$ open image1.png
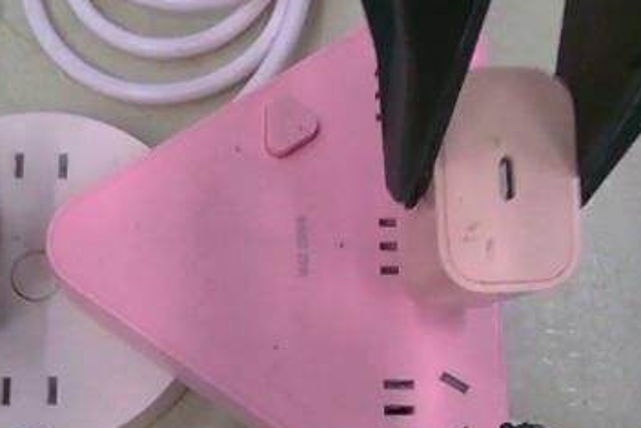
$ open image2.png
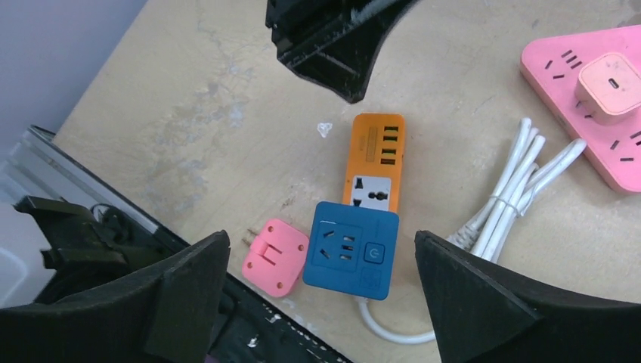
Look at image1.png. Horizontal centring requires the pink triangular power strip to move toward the right.
